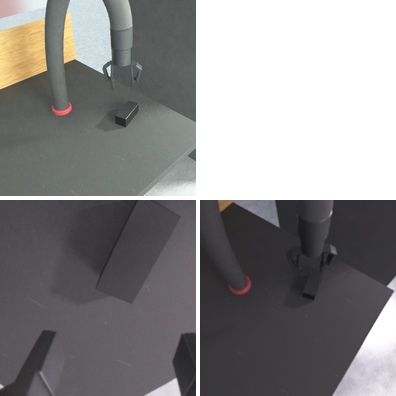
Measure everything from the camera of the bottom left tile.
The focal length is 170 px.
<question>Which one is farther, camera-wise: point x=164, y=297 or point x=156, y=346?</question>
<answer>point x=156, y=346</answer>
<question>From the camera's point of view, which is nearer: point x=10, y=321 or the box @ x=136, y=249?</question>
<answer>the box @ x=136, y=249</answer>
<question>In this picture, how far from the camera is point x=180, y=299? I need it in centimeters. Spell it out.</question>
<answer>twenty-four centimetres</answer>
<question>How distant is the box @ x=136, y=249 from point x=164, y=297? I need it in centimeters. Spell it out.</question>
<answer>ten centimetres</answer>
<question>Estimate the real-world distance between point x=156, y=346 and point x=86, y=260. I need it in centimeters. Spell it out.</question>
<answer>twenty centimetres</answer>
